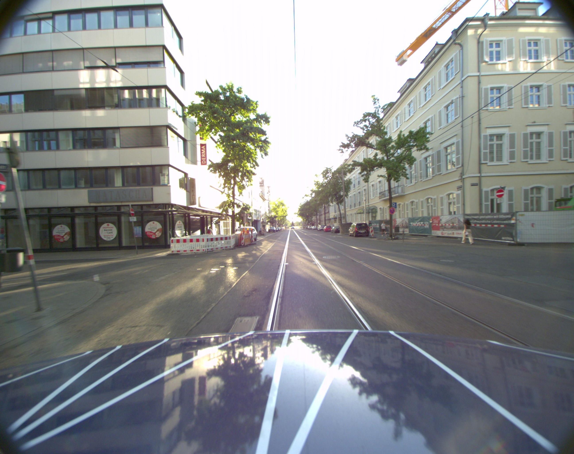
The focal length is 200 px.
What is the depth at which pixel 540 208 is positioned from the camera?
15.3m

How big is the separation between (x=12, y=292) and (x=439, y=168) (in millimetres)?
26203

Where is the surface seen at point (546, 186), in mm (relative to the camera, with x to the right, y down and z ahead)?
(19415, -3165, 15136)

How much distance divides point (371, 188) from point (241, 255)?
28533mm

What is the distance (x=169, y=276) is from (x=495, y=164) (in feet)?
74.4

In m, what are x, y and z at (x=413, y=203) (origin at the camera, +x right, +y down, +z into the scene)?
(14.17, -2.93, 22.82)

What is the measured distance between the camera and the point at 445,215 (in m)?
17.7

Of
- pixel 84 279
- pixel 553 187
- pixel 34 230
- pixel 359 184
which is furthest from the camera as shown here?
pixel 359 184

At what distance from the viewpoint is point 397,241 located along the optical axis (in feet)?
58.6

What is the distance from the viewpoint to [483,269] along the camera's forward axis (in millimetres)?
6759

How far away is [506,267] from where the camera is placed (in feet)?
23.1

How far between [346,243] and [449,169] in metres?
11.0

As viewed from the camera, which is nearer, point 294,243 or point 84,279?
point 84,279

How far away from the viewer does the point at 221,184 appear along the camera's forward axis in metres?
17.1

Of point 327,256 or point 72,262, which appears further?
point 72,262

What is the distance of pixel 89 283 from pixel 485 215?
69.5 feet

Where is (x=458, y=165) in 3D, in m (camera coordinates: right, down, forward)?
(13.62, -5.07, 16.16)

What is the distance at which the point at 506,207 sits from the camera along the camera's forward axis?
599 inches

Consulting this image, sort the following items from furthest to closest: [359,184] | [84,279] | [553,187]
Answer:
1. [359,184]
2. [553,187]
3. [84,279]

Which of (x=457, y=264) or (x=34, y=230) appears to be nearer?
(x=457, y=264)

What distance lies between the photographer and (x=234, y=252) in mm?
14187

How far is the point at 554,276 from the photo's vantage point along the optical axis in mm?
5739

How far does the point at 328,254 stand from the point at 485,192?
45.3 feet
